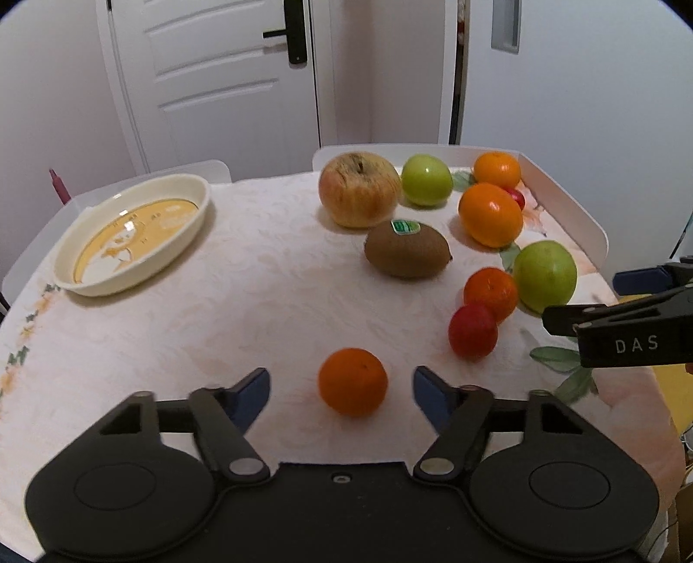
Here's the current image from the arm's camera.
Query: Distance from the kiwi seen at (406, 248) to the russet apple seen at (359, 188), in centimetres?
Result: Around 6.7 centimetres.
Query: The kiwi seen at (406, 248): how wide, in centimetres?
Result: Looks like 4.3 centimetres.
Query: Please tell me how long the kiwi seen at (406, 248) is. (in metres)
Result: Roughly 0.066 metres at its longest.
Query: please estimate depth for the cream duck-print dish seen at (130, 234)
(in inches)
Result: Estimated at 12.0 inches.
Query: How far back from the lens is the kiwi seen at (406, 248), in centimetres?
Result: Looks like 22.0 centimetres.
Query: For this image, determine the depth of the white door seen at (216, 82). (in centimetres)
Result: The white door seen at (216, 82) sits about 92.1 centimetres away.
